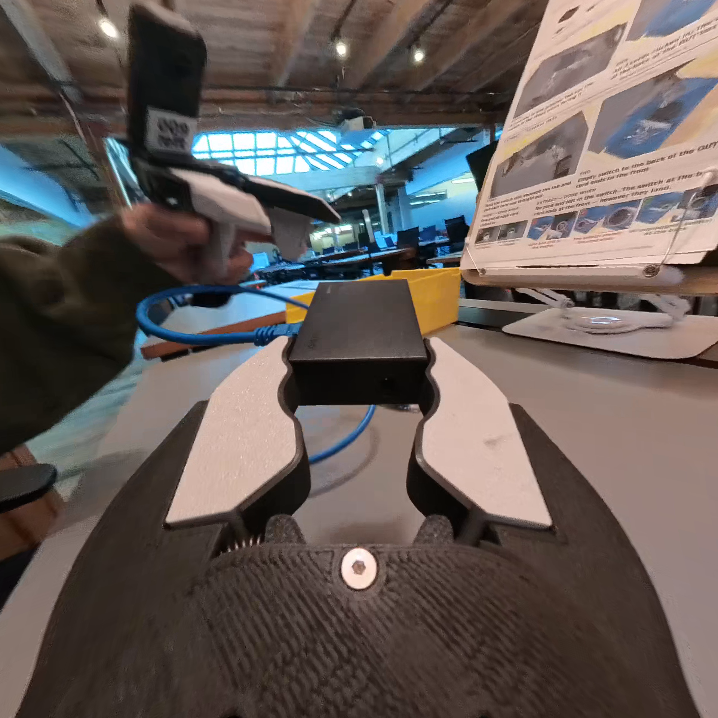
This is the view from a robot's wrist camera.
straight-line distance the grey table seen at x=582, y=408 to the black switch seen at x=357, y=334 - 25.5 cm
farther of the yellow bin seen at x=439, y=295 and the grey table seen at x=582, y=408 - the yellow bin
which nearer the black switch seen at x=357, y=334 or the spot at pixel x=664, y=258 - the black switch seen at x=357, y=334
depth to the spot at pixel x=350, y=440 - 26.8 cm
nearer of the spot at pixel x=529, y=460 and the spot at pixel x=229, y=555 - the spot at pixel x=229, y=555
far object the spot at pixel x=67, y=439 vs the spot at pixel x=124, y=127 - the spot at pixel x=124, y=127
depth reading for the spot at pixel x=492, y=178 - 46.6 cm
